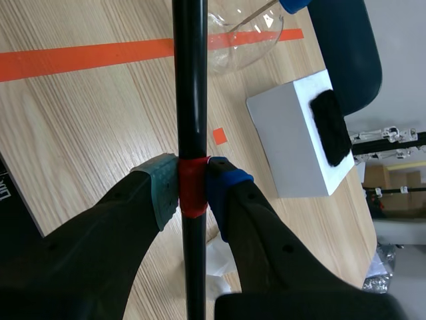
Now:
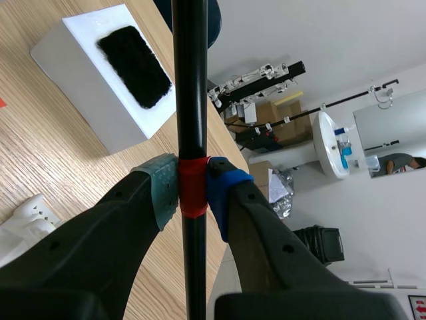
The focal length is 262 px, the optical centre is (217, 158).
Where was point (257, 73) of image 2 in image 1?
[379, 133]
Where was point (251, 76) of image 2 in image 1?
[370, 135]
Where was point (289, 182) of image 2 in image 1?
[390, 260]
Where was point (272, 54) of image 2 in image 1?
[399, 116]
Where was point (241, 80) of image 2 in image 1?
[357, 137]
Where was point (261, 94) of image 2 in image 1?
[375, 155]
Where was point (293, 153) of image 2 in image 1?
[401, 228]
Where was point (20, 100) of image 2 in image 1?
[235, 138]
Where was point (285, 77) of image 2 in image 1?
[411, 144]
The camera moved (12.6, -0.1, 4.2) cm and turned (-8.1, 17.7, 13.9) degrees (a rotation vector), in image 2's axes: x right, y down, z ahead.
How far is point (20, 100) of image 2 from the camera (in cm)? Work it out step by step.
In image 1: (235, 138)
Lens distortion: small
Corrected for the turn = (235, 138) rotated by (8.1, -17.7, -13.9) degrees = (143, 105)
Shift in x = 143 - 20 = 123 px
Pixels from centre = 143 - 217 = -74 px
Depth = (focal length · move right - pixels from centre · move ahead) / shift = (262 · 12.6 - (-74) · 4.2) / 123 = (3301.2 - (-310.8)) / 123 = 3612 / 123 = 29.4 cm
